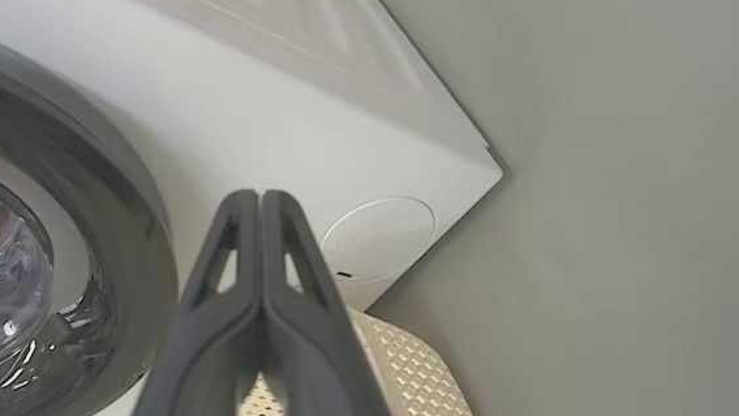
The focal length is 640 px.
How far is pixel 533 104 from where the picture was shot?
1.862ft

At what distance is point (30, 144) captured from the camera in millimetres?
339

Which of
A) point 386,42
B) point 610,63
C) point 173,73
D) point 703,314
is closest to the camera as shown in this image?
point 173,73

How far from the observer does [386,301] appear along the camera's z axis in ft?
2.09

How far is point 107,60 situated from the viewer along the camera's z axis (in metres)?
0.35

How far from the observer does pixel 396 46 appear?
622 millimetres

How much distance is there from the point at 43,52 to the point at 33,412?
0.35 metres

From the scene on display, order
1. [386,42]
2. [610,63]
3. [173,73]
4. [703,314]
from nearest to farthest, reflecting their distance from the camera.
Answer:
[173,73] → [703,314] → [610,63] → [386,42]

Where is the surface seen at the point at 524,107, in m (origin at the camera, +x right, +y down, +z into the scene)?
(0.130, -0.087, 0.573)

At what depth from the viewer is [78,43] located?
1.120 feet

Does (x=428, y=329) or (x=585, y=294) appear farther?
(x=428, y=329)

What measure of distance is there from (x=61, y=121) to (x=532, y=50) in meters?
0.41

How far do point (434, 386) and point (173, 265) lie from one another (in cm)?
21.7

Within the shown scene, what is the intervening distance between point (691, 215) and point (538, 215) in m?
0.11

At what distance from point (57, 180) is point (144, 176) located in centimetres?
5.6

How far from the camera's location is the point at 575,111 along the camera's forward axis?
536mm

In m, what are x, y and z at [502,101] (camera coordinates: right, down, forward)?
(0.116, -0.096, 0.592)

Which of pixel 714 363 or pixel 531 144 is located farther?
pixel 531 144

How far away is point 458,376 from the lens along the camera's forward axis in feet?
1.85

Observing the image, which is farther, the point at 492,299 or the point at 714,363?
the point at 492,299

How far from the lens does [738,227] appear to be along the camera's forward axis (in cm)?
43.4

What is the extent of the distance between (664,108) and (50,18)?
0.41 metres

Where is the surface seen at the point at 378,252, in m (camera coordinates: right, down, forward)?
(0.006, 0.036, 0.568)
